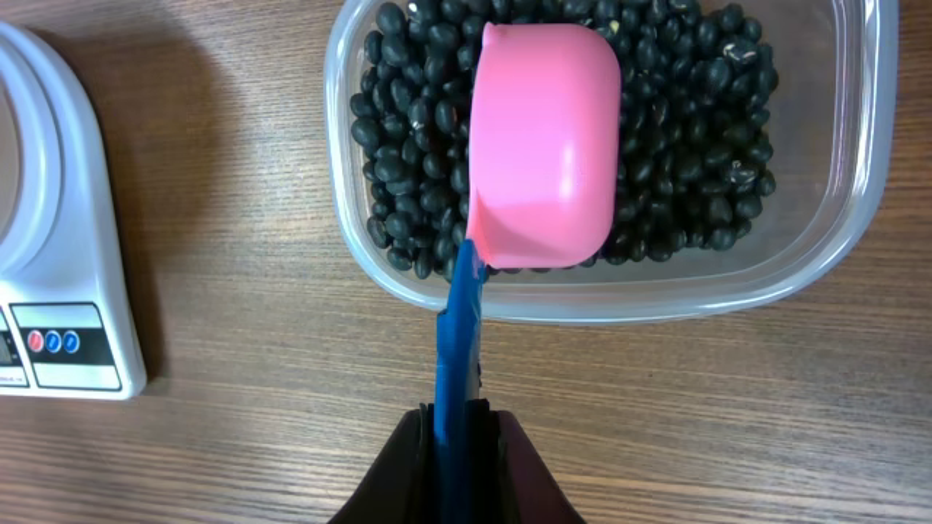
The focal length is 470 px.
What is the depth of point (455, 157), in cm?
15.6
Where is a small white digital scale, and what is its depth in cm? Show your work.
Position in the image: (69, 344)
Opposite edges: (72, 74), (72, 396)
Size in pixels = 396 - 74 = 322 px
Physical size: about 18.5 cm
Depth = focal length * physical size / size in pixels = 470 * 18.5 / 322 = 27.0 cm
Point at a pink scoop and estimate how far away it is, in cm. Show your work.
Position in the image: (548, 74)
Opposite edges: (469, 143), (616, 151)
Size in pixels = sqrt((616 - 469)^2 + (151 - 143)^2) = 147 px
Physical size: about 3.7 cm
Depth = focal length * physical size / size in pixels = 470 * 3.7 / 147 = 11.8 cm
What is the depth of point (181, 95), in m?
0.252
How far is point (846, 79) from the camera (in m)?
0.123
